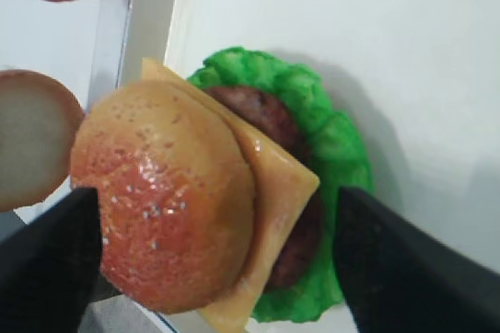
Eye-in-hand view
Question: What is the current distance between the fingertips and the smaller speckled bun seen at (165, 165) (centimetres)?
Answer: Around 3.5 centimetres to the smaller speckled bun seen at (165, 165).

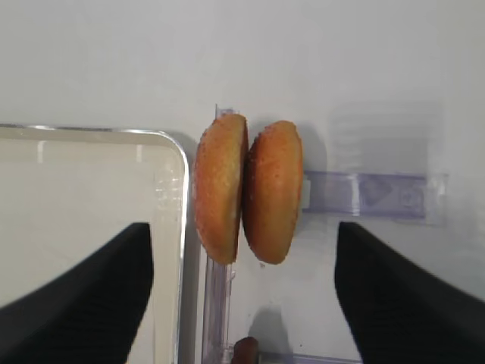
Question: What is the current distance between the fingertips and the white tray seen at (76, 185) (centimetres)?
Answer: Around 24.1 centimetres to the white tray seen at (76, 185).

